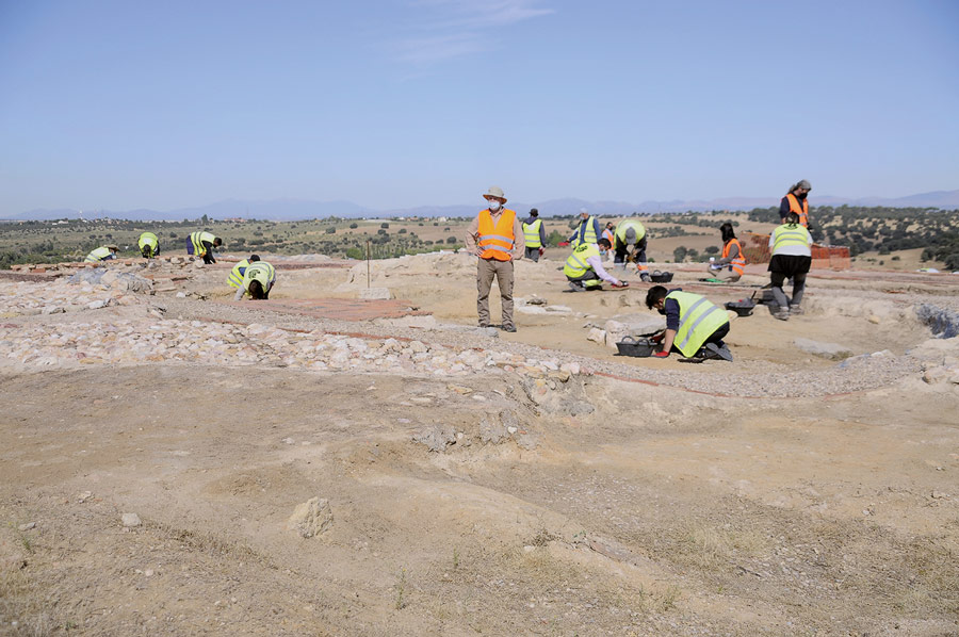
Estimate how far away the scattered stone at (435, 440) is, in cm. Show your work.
Endpoints: (412, 437), (457, 439)
Real size ≈ 29.1 cm
Size in the image = √((457 − 412)² + (439 − 437)²) = 45 px
Focal length ≈ 650 px
Distance from the camera = focal length × real size / size in the image = 650 × 29.1 / 45 = 420.3 cm
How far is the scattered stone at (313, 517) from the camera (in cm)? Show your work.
Endpoints: (288, 520), (333, 520)
Real size ≈ 20.4 cm
Size in the image = 333 − 288 = 45 px
Distance from the camera = focal length × real size / size in the image = 650 × 20.4 / 45 = 294.7 cm
